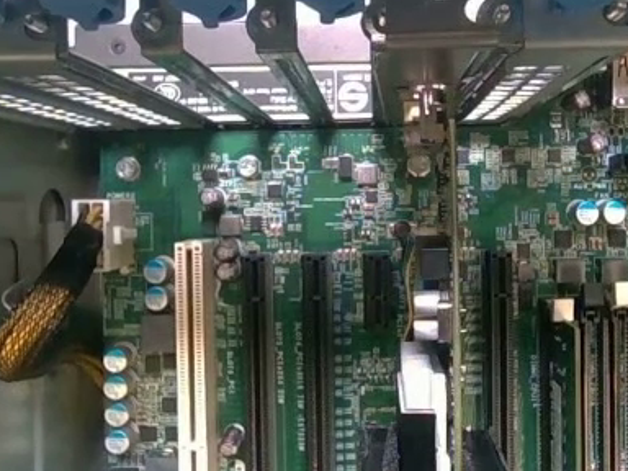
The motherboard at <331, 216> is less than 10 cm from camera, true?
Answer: nope
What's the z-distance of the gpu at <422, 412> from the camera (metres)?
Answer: 0.14
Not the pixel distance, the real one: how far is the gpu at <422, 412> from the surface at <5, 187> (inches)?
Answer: 5
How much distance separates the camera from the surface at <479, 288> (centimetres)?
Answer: 22
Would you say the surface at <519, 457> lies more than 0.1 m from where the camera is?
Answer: yep
